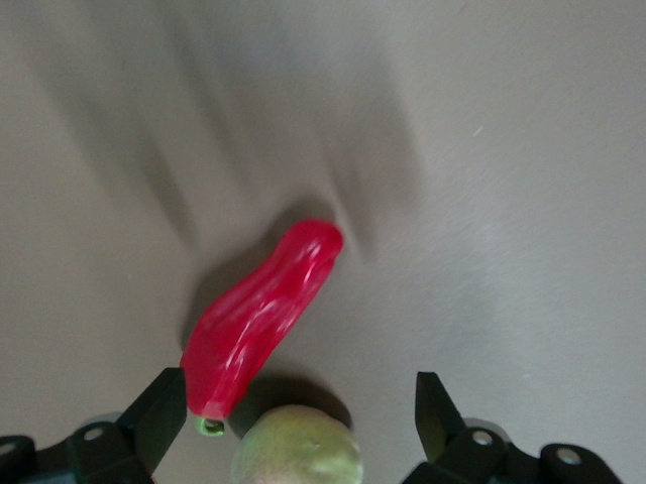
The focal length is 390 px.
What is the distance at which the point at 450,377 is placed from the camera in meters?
0.230

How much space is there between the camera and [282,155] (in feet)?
0.613

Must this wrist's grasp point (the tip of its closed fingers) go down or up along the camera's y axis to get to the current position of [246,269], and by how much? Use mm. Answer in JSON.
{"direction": "up", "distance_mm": 49}

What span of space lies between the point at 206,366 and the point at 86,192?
0.363ft

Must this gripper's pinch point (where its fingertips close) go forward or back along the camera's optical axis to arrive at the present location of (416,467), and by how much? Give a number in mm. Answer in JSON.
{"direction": "back", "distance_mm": 78}

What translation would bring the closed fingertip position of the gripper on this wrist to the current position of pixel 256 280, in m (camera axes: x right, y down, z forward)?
(-0.022, -0.046, 0.021)

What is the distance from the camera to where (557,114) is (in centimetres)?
16.9

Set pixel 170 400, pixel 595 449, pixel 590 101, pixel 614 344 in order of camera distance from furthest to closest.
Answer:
pixel 595 449 > pixel 614 344 > pixel 590 101 > pixel 170 400

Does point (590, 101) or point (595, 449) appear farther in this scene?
point (595, 449)

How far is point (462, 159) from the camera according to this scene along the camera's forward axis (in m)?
0.180

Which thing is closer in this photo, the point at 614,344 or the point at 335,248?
the point at 335,248

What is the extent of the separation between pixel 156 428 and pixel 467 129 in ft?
0.556

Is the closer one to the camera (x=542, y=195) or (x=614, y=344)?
(x=542, y=195)

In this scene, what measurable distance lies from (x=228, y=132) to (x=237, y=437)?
20.4 centimetres

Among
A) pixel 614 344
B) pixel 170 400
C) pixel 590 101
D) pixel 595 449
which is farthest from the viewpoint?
pixel 595 449

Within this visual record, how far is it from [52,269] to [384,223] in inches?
7.53

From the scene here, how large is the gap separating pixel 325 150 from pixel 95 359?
0.660 feet

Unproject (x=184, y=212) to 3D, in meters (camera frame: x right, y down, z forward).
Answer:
(-0.074, -0.018, 0.203)

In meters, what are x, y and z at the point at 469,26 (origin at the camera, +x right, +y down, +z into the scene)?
(0.059, -0.090, 0.158)

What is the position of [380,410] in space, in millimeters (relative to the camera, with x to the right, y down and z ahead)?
(34, 104, 245)

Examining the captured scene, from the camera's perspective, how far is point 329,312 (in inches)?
8.64

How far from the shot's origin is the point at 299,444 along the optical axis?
217 millimetres

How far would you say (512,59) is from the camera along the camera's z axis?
162mm

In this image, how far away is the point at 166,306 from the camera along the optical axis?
22.9cm

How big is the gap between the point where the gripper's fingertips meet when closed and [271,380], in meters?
0.087

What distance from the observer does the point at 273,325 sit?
0.626 feet

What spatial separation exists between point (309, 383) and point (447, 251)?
0.118 metres
